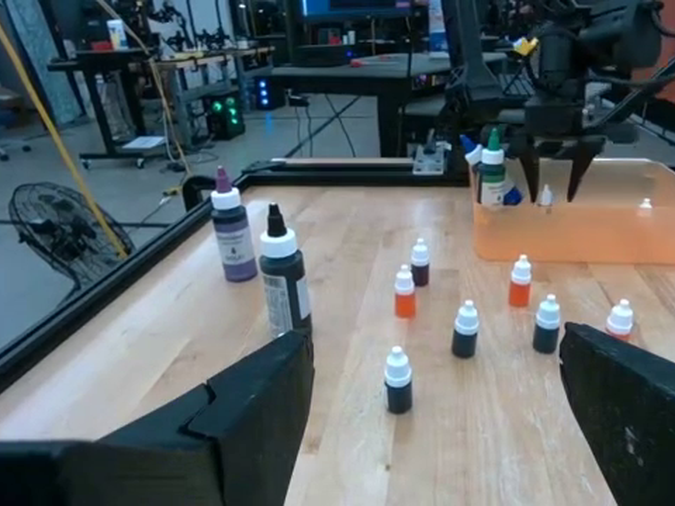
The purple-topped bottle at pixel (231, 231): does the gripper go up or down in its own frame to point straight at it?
down
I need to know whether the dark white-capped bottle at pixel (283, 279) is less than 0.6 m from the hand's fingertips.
yes
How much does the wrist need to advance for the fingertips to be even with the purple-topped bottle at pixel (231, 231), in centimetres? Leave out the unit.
34.7
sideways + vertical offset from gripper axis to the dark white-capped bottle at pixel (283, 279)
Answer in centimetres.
left by 9.6, down by 8.3
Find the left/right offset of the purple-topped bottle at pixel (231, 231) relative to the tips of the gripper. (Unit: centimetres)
left by 17.3
